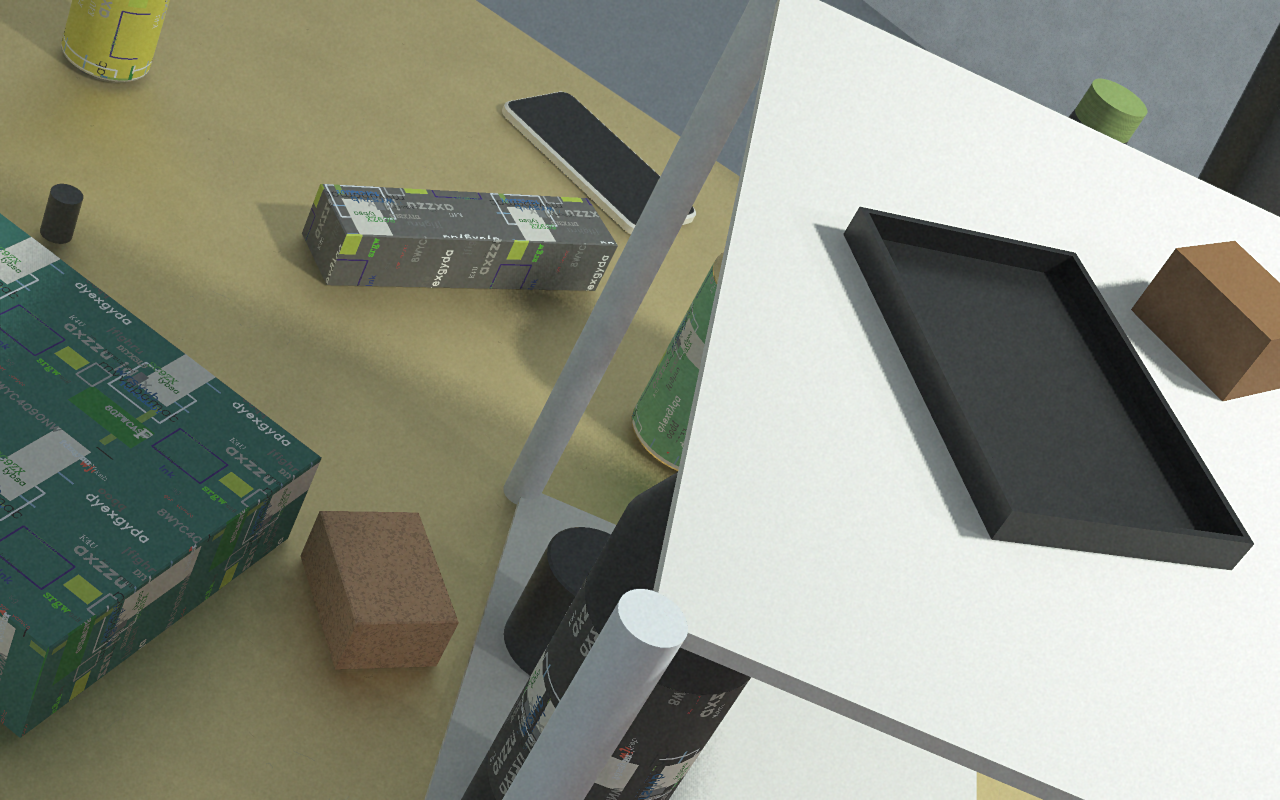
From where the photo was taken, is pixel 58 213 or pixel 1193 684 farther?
pixel 58 213

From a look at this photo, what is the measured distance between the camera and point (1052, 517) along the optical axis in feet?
1.884

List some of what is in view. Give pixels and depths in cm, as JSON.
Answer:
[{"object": "block", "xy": [1218, 317], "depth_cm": 69.6}, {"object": "tray", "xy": [1042, 396], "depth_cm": 64.4}]

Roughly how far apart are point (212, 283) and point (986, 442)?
55.1cm

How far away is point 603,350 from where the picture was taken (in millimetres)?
933

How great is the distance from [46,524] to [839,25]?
0.394m

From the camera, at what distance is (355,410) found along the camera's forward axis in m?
1.002

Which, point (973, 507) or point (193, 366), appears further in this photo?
point (193, 366)

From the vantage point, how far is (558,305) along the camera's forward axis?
3.764 ft

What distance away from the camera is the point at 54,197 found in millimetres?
988

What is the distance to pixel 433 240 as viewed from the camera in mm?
1080

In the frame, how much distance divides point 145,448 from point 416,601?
14.0 centimetres

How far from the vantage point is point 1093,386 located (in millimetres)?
663

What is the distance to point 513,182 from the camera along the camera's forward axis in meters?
1.228

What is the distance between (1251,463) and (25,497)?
1.603 feet

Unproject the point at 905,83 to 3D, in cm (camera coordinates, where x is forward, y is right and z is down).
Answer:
(79.3, 11.1, -13.3)

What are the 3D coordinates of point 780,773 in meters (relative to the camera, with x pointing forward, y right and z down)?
(0.922, 0.069, 0.182)

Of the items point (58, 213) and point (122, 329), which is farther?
point (58, 213)
